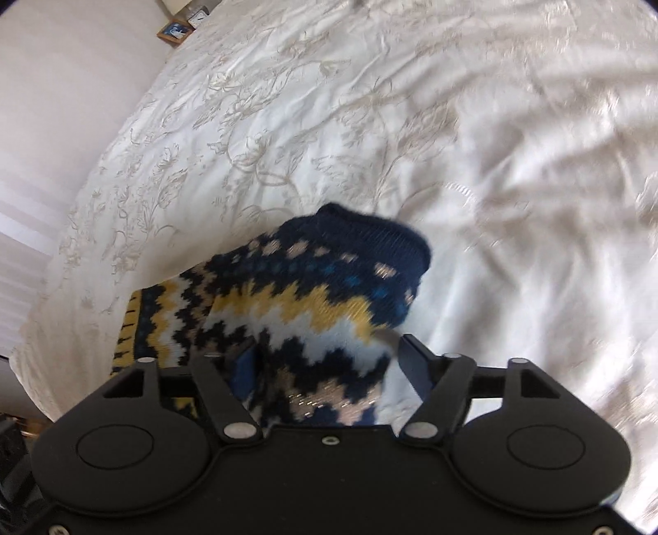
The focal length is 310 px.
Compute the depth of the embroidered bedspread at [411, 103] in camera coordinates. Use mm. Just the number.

223

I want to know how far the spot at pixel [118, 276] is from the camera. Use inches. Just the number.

14.8

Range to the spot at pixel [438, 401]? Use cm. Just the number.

6.9

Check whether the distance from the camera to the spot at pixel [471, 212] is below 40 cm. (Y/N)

Y.

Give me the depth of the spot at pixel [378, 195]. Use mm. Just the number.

213

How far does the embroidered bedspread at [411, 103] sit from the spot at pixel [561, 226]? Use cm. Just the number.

15.7

